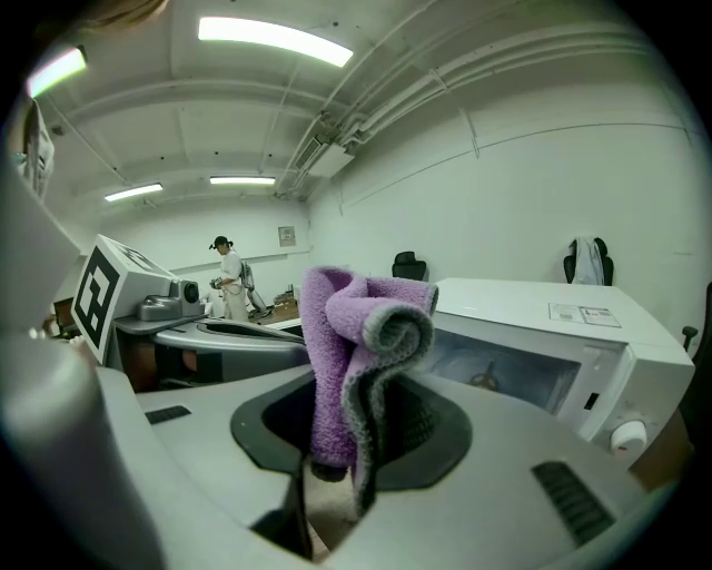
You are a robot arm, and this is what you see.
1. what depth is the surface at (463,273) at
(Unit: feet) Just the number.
5.5
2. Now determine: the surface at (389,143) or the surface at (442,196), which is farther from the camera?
surface at (389,143)
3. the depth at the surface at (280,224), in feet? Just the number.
13.9
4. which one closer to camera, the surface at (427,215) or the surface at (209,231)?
surface at (427,215)
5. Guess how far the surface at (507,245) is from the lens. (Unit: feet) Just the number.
4.2
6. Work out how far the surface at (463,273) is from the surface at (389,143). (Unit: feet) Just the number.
7.1
